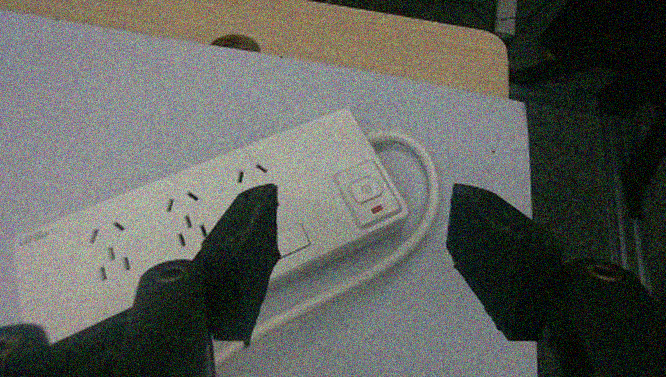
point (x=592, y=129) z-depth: 98.0 cm
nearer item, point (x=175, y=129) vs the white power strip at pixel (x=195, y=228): the white power strip at pixel (x=195, y=228)
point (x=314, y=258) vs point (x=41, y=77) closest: point (x=314, y=258)
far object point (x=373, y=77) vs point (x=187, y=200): point (x=373, y=77)
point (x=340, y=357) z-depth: 19.2 cm
